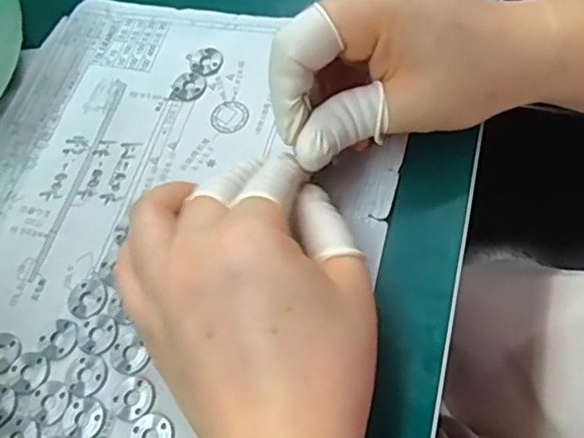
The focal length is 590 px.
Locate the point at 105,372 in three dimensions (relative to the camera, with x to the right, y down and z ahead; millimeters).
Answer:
(-76, 63, 247)

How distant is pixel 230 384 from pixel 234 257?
0.040m

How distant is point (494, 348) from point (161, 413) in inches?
10.69

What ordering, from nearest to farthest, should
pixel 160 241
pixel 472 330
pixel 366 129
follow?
pixel 160 241, pixel 366 129, pixel 472 330

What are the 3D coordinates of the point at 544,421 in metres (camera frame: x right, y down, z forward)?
(0.178, 0.143, 0.412)

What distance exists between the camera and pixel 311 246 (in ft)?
0.722

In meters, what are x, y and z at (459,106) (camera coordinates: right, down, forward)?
(0.067, -0.045, 0.233)

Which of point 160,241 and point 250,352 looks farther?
point 160,241

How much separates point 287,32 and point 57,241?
146 mm

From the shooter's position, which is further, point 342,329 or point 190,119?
point 190,119

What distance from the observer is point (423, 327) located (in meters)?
0.233

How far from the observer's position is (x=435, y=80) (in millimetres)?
225

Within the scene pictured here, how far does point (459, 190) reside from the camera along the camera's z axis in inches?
10.17

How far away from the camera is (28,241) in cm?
28.3

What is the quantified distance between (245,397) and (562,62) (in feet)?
0.576

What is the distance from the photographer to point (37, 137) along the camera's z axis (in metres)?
0.309

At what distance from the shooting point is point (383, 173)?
0.267 meters

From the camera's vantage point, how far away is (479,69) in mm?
225

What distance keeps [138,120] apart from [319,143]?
0.115 m

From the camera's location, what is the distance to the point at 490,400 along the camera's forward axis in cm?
44.0

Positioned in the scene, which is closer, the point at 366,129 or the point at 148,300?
the point at 148,300

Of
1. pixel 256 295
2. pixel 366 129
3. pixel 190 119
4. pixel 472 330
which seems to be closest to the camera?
pixel 256 295

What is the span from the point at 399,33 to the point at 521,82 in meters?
0.055
